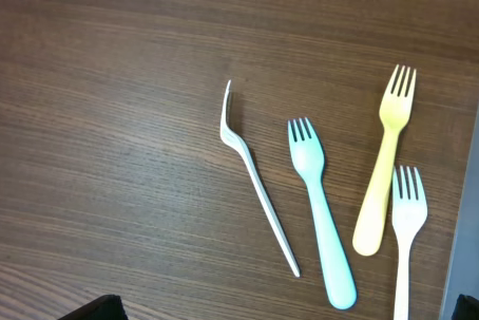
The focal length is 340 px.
**Which image direction, right or left, takes a centred tool away from the yellow fork @ (398, 98)? Format: JSON**
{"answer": "left"}

**Seen from the camera, does reaching the yellow fork @ (398, 98) from its left put the hand between the blue fork @ (304, 142) and the yellow fork @ (398, 98)? Format: JSON**
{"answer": "yes"}

**Suppose the blue fork @ (304, 142) is moved to where the thin white fork @ (409, 204) now sits. Which way does it go in the image, left or right? Format: JSON**
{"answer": "right"}

